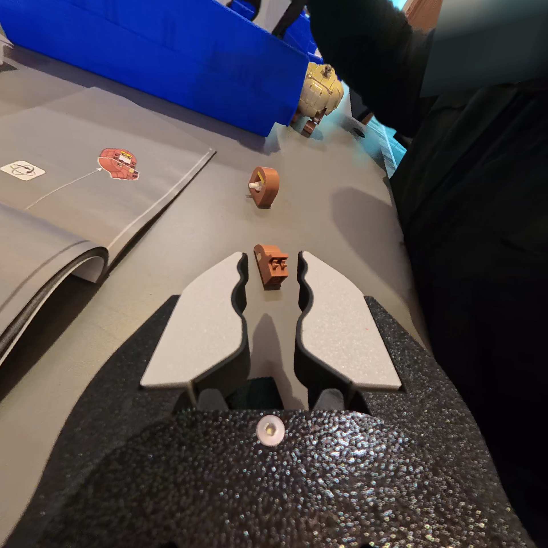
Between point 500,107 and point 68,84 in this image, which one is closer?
point 68,84

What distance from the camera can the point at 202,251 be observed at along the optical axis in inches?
7.35

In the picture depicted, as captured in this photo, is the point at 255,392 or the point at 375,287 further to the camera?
the point at 375,287

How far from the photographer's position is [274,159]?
0.310 m

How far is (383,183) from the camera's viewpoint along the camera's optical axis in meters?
0.433

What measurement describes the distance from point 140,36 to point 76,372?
296 mm

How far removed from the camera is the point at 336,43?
387mm

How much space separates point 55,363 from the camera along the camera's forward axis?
0.380 feet

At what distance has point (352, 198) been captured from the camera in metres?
0.349

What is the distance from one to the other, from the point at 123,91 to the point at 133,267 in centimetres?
22.3

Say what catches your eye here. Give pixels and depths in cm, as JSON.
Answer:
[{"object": "open instruction booklet", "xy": [89, 183], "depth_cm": 16.8}, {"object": "grey table", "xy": [197, 243], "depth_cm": 18.9}, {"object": "white pin", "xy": [253, 185], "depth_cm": 23.7}, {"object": "small brown brick assembly", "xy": [271, 266], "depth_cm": 18.6}, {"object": "tan brick model", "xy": [320, 89], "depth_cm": 34.4}, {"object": "blue bin", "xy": [166, 59], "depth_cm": 23.7}]

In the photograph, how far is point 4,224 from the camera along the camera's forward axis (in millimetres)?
106

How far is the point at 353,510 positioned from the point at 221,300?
68 millimetres

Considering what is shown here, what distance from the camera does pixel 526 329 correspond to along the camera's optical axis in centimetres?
18.3

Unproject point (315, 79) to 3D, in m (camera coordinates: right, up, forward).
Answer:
(0.062, 0.293, 0.346)

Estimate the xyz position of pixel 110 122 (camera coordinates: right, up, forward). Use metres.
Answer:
(-0.152, 0.141, 0.214)

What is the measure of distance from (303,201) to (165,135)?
0.166 meters

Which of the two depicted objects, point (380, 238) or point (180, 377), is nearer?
point (180, 377)
